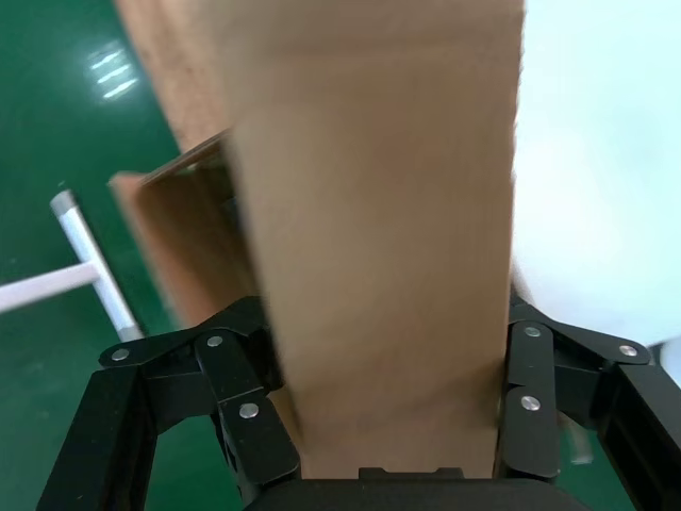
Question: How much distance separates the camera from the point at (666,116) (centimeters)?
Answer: 47.4 centimeters.

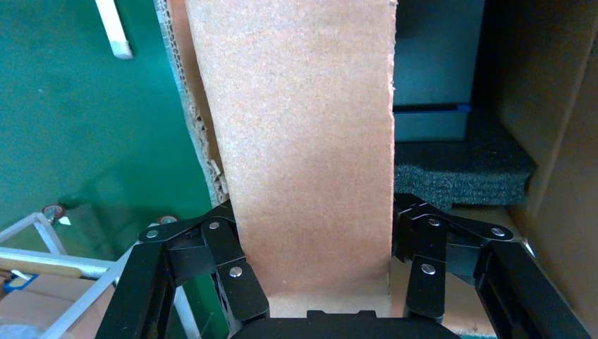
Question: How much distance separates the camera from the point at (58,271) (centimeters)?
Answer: 96.6 centimeters.

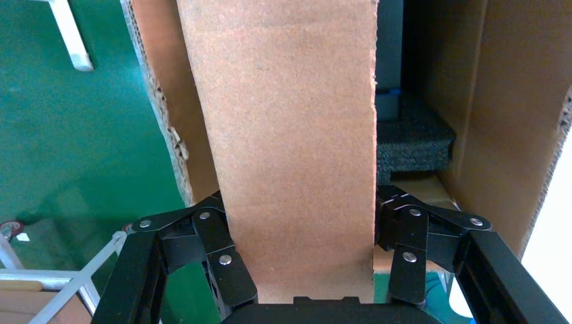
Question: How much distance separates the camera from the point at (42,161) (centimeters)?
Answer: 97.5 centimeters.

